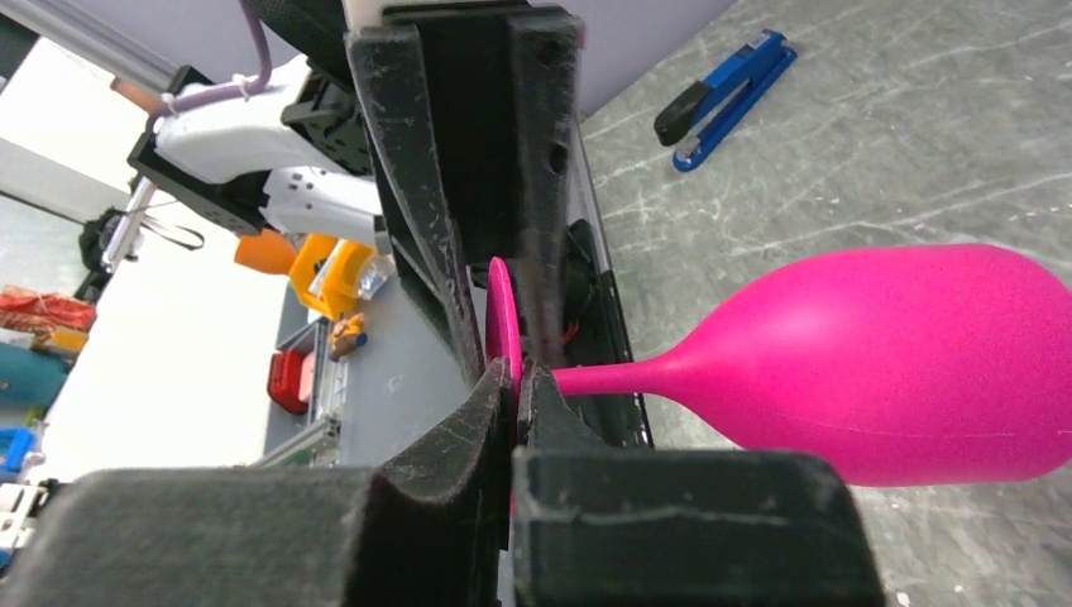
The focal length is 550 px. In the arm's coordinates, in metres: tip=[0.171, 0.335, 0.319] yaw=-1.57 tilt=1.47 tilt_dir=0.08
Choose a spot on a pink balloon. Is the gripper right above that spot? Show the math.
Pink balloon: pixel (910, 367)
Where the gripper would land: (844, 533)
Offset right in the image ≈ 0.081 m
Offset up in the image ≈ -0.001 m
Image right, in the arm's axes = (cos(yaw), sin(yaw)) = (cos(-1.57), sin(-1.57)) = (0.001, -1.000)
Image up, in the arm's axes = (-sin(yaw), cos(yaw)) = (1.000, 0.001)
Move = offset right × image right + offset up × image up = 0.081 × (0.001, -1.000) + (-0.001) × (1.000, 0.001) = (-0.001, -0.081) m
New position = tip + move = (0.171, 0.335) + (-0.001, -0.081) = (0.170, 0.254) m
Length of the move = √((-0.001)² + (-0.081)²) = 0.081 m
Lined up (within 0.02 m)? 0.081 ≥ 0.02, so no
